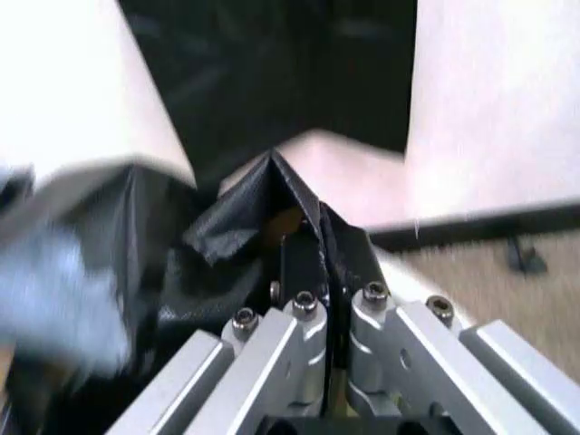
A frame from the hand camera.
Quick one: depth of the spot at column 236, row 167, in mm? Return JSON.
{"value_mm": 412}
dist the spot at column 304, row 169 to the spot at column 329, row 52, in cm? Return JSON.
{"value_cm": 16.2}
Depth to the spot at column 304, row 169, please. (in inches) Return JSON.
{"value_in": 18.2}
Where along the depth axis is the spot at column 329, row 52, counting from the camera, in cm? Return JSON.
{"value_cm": 32.1}
